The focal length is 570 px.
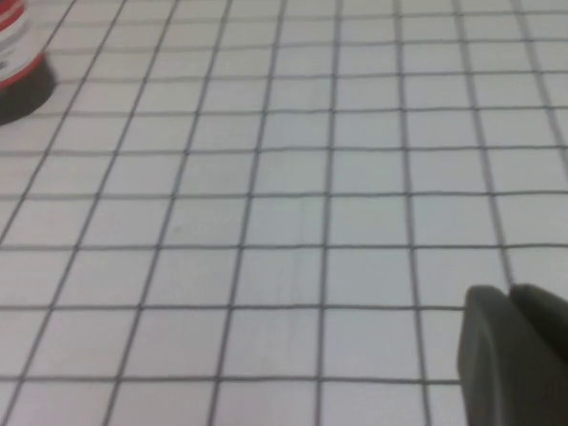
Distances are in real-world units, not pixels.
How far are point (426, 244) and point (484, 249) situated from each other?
0.03 metres

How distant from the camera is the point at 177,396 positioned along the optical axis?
0.27 meters

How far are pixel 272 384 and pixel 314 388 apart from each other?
20 millimetres

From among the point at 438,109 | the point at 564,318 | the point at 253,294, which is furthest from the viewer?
the point at 438,109

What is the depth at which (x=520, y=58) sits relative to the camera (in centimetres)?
42.8

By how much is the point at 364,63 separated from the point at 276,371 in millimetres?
259

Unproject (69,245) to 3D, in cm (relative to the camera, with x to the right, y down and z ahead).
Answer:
(-12.5, 1.9, 33.6)

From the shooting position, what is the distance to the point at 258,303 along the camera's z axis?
30.0 centimetres

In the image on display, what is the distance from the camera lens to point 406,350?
0.907 ft

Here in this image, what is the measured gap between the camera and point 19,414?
268 mm

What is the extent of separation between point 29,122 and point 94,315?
18.7 centimetres

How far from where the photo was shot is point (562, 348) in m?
0.09

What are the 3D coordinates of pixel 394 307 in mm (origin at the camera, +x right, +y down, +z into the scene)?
(56, 48, 293)

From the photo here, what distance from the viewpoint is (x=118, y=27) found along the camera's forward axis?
0.50m

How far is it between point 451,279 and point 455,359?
0.154 feet

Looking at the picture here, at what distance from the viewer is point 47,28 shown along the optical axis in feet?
1.65

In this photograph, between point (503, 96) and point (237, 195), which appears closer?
point (237, 195)

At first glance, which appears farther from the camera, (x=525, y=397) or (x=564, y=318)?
(x=564, y=318)

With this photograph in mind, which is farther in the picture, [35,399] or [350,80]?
[350,80]

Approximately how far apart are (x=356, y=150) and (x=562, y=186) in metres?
0.12

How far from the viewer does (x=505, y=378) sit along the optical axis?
8.1 cm

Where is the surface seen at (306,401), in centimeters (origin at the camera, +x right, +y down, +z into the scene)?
(1.0, 8.6, 26.2)

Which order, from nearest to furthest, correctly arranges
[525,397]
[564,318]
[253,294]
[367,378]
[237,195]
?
[525,397] → [564,318] → [367,378] → [253,294] → [237,195]
